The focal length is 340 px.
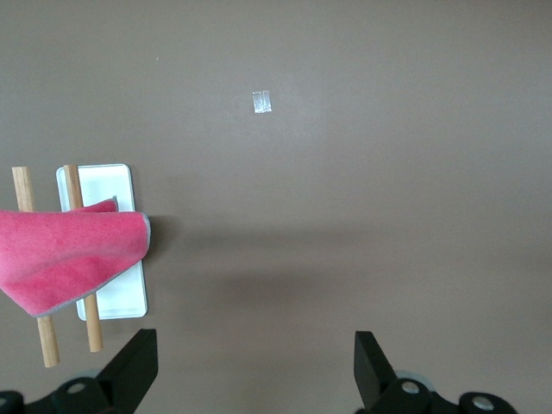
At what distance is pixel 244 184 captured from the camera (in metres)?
0.508

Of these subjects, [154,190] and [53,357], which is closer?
[53,357]

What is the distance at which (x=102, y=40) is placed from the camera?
473 mm

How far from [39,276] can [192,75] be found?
0.326 meters

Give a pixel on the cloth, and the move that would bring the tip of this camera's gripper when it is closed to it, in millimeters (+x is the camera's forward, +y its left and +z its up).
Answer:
(69, 254), offset (220, 232, 11)

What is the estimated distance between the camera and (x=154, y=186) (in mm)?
506

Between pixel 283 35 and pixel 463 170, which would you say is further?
pixel 463 170

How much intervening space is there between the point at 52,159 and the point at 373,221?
497 mm

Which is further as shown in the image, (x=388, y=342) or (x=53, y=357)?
(x=388, y=342)

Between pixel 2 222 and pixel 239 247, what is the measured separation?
0.955 feet

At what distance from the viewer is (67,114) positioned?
0.487 meters

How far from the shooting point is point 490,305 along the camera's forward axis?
545mm

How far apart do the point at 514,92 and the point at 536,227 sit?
213 millimetres

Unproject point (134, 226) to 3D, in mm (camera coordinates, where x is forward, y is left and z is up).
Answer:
(427, 185, -20)

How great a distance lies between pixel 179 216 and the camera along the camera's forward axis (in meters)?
0.513

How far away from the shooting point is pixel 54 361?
404mm

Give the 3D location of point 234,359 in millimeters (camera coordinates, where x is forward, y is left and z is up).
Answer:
(550, 74, -246)

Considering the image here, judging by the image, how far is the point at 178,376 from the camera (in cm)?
55.4
